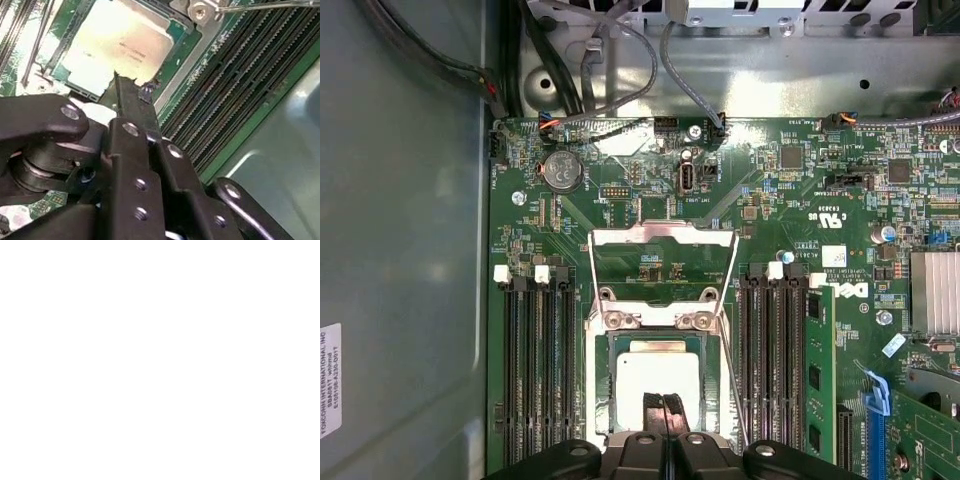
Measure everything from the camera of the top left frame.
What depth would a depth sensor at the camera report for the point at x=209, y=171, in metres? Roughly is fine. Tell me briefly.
The camera is separated from the point at x=209, y=171 by 0.24 m.
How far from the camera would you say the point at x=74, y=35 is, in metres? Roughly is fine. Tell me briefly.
Along the camera's viewing axis, the point at x=74, y=35 is 0.19 m out.
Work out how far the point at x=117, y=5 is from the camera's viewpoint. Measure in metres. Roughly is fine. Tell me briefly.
From the lens, the point at x=117, y=5 is about 0.18 m away.
